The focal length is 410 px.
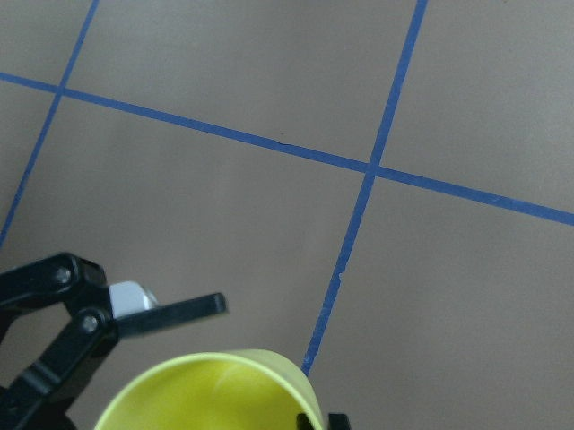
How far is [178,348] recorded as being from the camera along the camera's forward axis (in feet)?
1.34

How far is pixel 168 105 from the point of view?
1.522 feet

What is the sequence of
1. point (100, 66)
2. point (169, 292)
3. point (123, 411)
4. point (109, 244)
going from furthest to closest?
point (100, 66) > point (109, 244) > point (169, 292) > point (123, 411)

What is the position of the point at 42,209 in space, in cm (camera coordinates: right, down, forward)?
(-28.7, -0.5, 48.5)

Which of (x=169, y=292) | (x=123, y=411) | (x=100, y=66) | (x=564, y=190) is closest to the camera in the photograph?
(x=123, y=411)

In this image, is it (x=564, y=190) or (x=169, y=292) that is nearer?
(x=564, y=190)

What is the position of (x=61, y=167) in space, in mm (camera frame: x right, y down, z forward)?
(-267, -55, 489)

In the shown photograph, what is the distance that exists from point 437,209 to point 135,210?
1.017 ft

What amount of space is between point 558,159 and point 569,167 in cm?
1.1

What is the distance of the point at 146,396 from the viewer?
16.4 cm

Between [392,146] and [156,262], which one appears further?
[156,262]

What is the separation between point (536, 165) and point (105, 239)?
432 millimetres

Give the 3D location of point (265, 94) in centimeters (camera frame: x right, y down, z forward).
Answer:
(-2.2, -12.5, 43.4)

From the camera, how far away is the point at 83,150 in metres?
0.48

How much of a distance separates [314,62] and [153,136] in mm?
194

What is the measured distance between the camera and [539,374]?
326 mm

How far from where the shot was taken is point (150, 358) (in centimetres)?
41.6

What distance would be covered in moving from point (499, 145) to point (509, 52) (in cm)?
8.9

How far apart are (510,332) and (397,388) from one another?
0.339ft

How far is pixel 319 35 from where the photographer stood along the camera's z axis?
42.9 cm

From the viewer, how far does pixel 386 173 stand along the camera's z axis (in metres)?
0.39

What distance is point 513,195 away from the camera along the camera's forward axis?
35.4 centimetres

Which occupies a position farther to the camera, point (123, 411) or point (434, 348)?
point (434, 348)
